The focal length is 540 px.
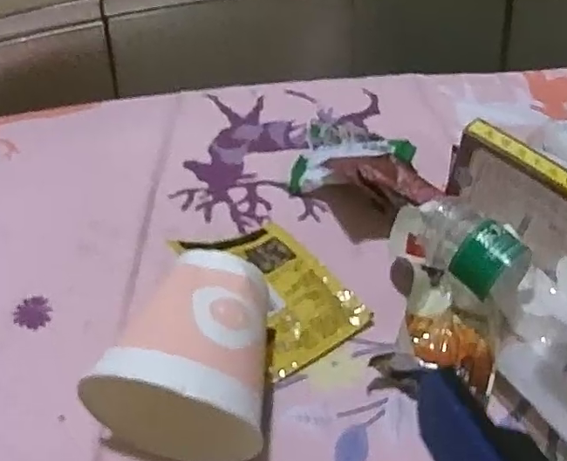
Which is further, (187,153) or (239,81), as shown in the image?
(239,81)

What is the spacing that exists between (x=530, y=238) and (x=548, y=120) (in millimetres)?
241

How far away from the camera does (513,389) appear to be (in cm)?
25.5

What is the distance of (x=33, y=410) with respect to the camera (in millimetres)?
238

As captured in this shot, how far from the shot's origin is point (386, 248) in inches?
13.31

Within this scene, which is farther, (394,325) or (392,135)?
(392,135)

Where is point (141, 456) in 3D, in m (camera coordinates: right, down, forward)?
(-0.062, 0.103, 0.224)

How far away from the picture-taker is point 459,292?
26.6 centimetres

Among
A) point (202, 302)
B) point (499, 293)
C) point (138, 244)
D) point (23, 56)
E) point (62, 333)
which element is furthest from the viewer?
point (23, 56)

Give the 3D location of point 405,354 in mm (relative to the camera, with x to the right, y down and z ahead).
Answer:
(58, 57, 246)

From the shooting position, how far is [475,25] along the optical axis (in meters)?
0.91

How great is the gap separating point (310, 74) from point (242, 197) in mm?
479

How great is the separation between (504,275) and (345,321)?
0.287ft

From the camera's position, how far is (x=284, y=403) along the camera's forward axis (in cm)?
25.0

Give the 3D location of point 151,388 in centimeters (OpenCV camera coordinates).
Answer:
(-4.8, 5.9, 19.2)

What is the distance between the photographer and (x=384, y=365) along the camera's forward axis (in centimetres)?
26.3

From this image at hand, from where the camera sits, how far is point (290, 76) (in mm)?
789

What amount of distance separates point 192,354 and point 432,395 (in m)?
0.12

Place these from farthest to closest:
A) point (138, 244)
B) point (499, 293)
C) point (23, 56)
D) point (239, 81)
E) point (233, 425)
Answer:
point (239, 81)
point (23, 56)
point (138, 244)
point (499, 293)
point (233, 425)

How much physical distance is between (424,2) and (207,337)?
0.80 meters

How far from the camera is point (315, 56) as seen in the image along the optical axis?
0.79 metres

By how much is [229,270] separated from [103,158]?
23.2 centimetres

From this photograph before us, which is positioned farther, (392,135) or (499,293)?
(392,135)
